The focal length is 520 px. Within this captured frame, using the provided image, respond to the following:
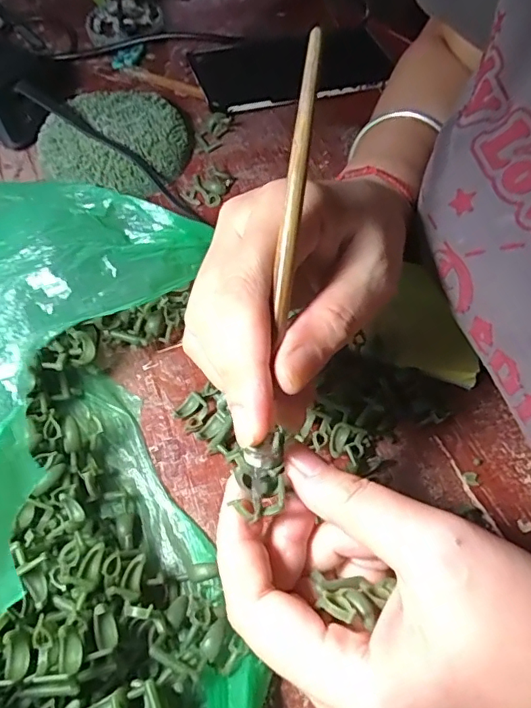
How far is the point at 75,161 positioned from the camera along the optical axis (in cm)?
35.4

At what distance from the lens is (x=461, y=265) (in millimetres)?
217

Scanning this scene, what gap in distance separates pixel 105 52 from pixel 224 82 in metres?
0.11

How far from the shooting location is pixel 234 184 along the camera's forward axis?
1.222 feet

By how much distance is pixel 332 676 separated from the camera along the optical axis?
149mm

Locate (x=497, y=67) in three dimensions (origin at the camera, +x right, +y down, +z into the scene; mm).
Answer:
(87, -107, 198)

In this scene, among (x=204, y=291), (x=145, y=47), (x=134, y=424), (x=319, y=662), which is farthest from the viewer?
(x=145, y=47)

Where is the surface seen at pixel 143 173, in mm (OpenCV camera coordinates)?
(-83, -124, 353)

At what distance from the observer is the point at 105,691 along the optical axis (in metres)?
0.20

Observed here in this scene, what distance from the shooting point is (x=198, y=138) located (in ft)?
1.30

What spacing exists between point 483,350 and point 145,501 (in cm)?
17.3

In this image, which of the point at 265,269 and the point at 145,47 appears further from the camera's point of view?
the point at 145,47

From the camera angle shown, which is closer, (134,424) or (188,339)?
(188,339)

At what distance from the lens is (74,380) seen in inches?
11.17

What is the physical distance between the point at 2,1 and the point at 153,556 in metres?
0.56

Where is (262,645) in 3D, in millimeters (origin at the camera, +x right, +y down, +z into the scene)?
(-1, 90, 161)

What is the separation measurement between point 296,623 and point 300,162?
144mm

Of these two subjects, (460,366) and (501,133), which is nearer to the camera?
(501,133)

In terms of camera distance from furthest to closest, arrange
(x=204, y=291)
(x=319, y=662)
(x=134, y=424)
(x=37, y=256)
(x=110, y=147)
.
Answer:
(x=110, y=147)
(x=134, y=424)
(x=37, y=256)
(x=204, y=291)
(x=319, y=662)

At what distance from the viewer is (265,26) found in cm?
48.6

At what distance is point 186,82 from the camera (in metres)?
0.43

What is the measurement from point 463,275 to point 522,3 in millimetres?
98

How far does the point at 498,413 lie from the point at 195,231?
0.628 feet
